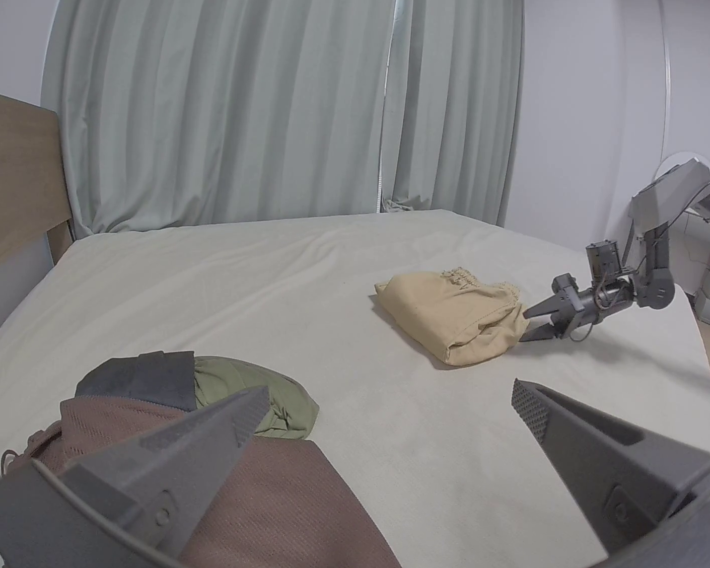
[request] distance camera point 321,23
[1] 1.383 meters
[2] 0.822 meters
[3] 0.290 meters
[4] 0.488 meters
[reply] 2
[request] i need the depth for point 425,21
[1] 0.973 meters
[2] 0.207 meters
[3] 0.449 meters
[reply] 1
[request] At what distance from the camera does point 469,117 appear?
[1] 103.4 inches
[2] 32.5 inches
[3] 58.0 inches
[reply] 3
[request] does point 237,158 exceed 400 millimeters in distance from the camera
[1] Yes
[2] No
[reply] 1
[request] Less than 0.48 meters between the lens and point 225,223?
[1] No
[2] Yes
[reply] 1
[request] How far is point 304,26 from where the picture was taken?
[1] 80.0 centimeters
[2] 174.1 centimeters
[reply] 1
